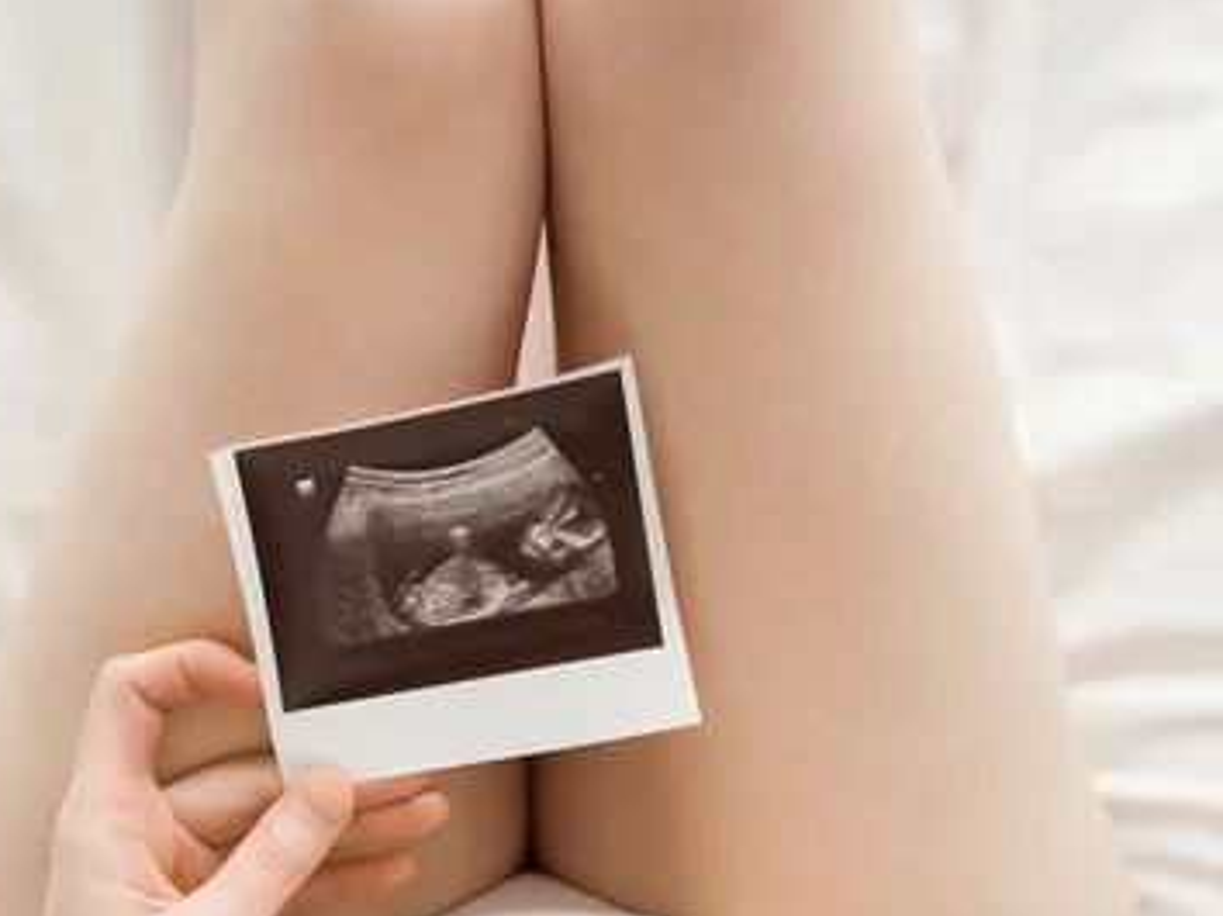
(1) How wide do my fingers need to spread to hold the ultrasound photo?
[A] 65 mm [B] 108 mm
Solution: B
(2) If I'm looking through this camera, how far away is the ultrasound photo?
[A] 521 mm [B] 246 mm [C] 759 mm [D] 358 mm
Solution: C
